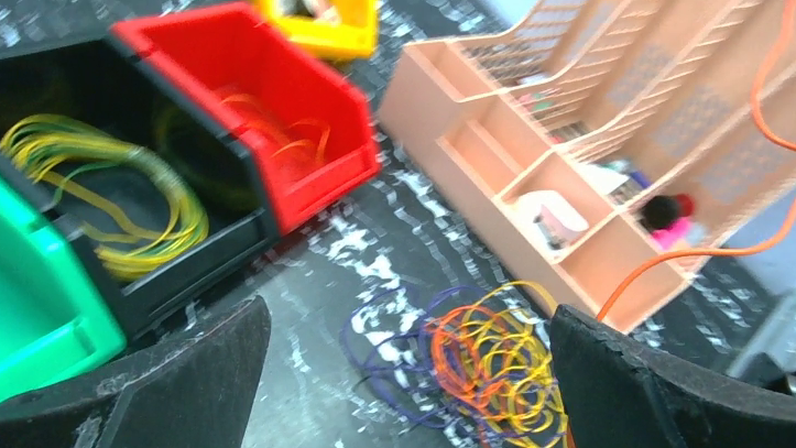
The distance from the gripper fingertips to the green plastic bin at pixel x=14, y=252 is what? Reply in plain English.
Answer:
9.0 inches in a straight line.
